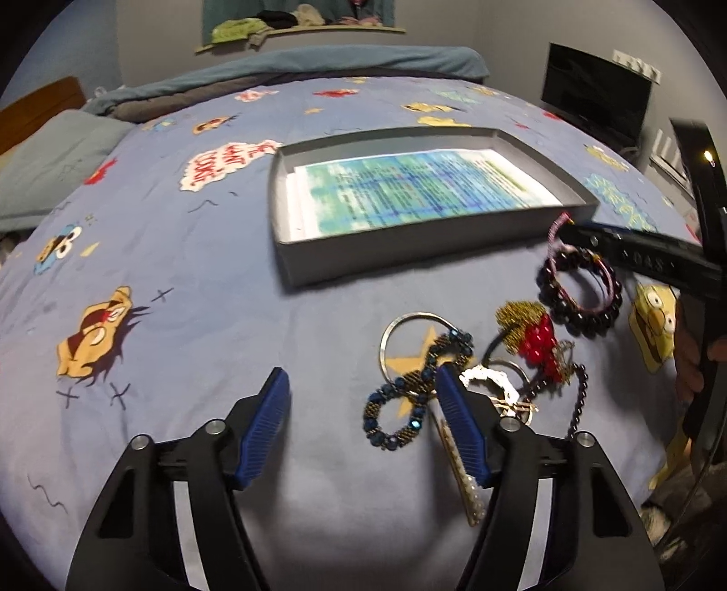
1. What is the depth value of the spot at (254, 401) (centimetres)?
9.1cm
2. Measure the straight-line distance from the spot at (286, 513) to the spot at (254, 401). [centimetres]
6.2cm
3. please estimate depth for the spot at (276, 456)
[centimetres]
11.3cm
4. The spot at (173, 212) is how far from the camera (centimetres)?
24.8cm
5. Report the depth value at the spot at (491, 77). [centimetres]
151.6cm
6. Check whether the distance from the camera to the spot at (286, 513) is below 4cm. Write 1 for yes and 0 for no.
0
